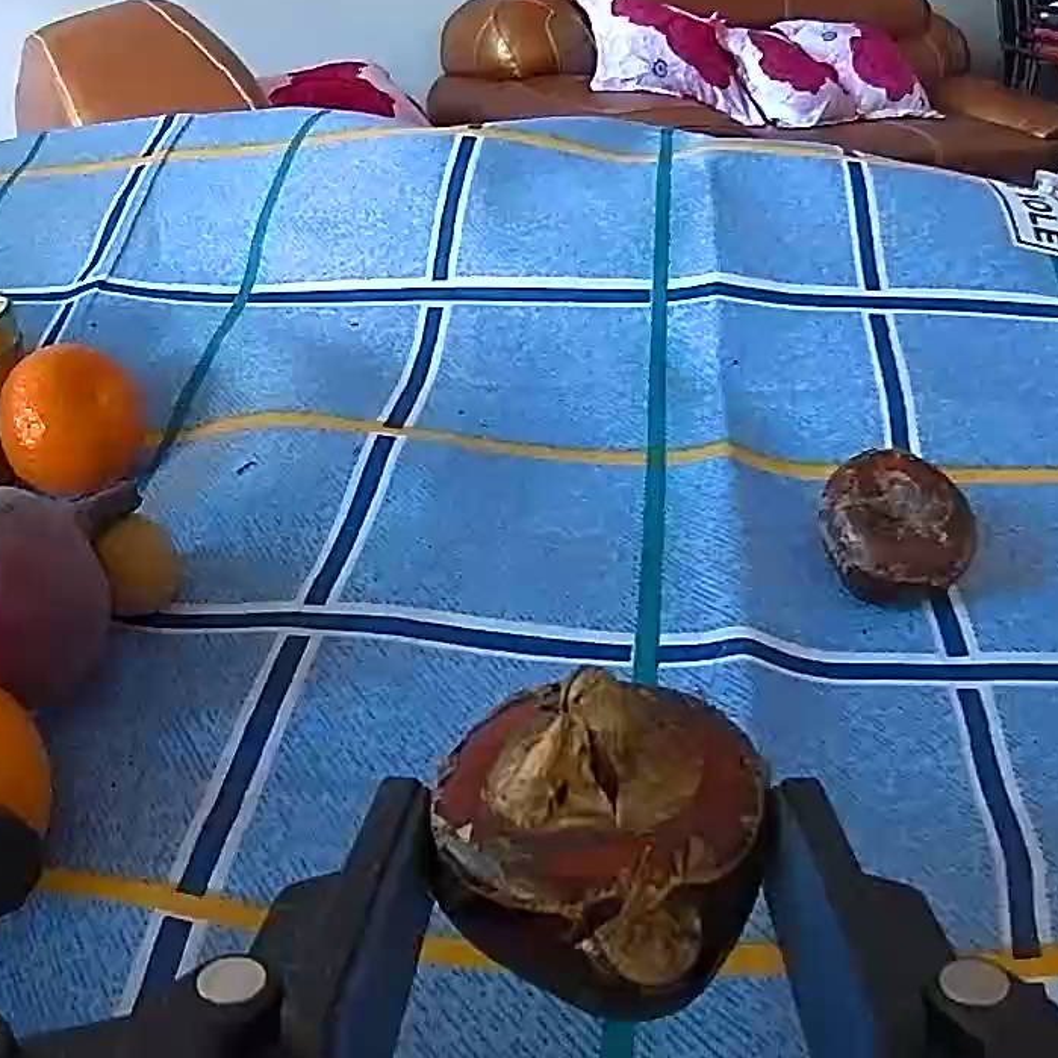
Q: Please identify which of the purple fruit at (6, 595) and the dried brown-red fruit at (595, 815) is nearest the camera.
A: the dried brown-red fruit
Q: What distance is the small yellow fruit at (141, 562) from the camera at (m)?
A: 0.207 metres
Q: teleop here, will the dried brown-red fruit at (595, 815) fit between the pads at 0.017 metres open? Reply YES or NO.
A: NO
